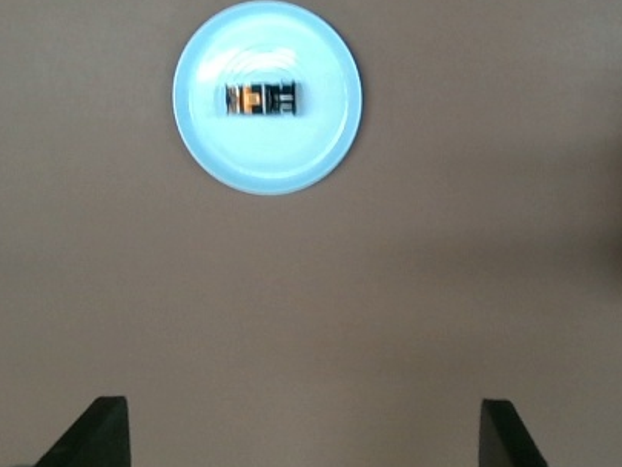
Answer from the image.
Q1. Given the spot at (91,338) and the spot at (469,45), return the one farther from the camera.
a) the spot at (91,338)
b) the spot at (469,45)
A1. a) the spot at (91,338)

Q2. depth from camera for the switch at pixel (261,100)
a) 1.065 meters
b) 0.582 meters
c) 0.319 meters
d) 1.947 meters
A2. b) 0.582 meters

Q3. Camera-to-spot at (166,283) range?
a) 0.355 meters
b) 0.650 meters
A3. b) 0.650 meters

